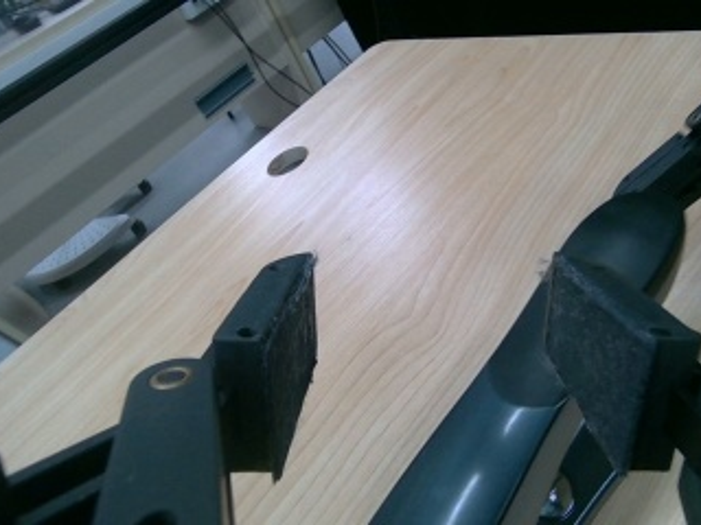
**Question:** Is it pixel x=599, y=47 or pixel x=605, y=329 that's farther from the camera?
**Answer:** pixel x=599, y=47

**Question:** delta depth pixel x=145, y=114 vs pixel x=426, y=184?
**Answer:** about 105.5 centimetres

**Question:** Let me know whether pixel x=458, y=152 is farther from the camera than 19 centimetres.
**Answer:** yes

